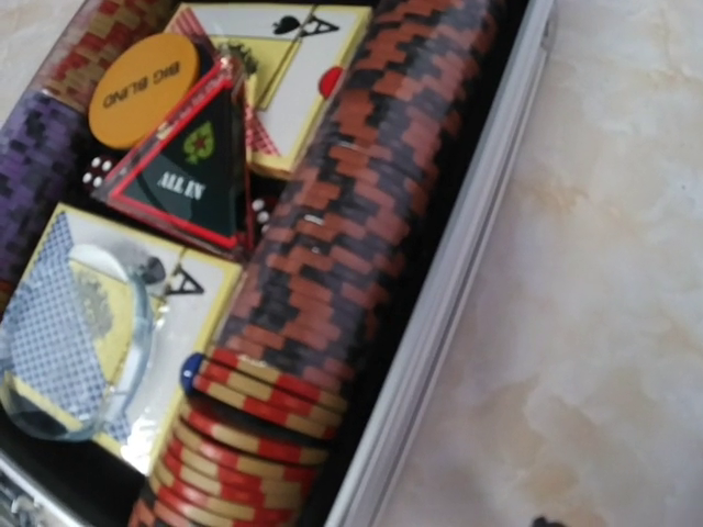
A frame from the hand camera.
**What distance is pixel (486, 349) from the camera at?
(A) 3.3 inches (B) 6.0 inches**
B

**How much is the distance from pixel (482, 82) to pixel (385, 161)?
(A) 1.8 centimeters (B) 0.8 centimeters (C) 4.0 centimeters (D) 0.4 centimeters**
C

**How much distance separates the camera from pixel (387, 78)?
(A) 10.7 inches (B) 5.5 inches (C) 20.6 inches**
B

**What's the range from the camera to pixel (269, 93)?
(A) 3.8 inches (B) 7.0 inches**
B

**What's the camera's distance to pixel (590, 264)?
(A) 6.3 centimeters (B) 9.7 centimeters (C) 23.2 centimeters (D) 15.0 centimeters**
D

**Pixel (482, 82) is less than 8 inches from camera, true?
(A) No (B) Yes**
B

